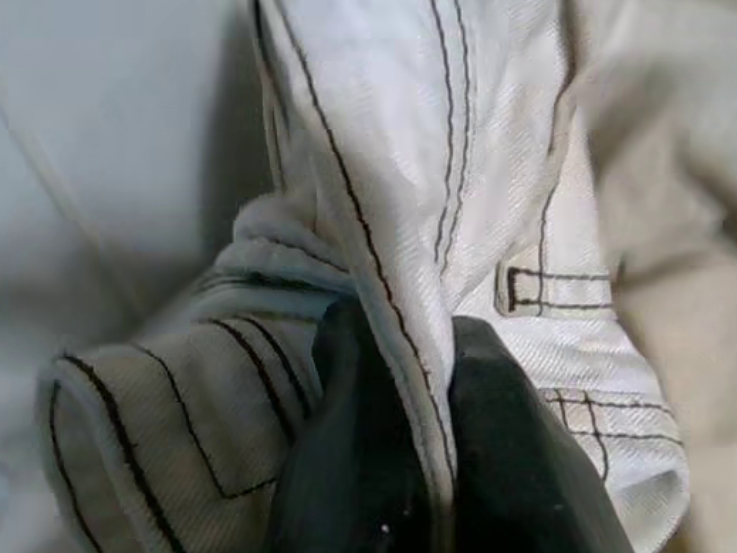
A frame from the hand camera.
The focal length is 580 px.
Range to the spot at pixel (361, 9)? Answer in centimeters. 8.2 cm.
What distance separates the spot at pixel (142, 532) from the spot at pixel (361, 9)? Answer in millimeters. 76 mm.
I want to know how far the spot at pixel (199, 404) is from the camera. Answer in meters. 0.079 m.
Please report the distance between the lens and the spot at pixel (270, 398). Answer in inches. 3.3 in.
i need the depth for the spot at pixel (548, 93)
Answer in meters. 0.115 m.
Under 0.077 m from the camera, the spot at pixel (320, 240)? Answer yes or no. No.
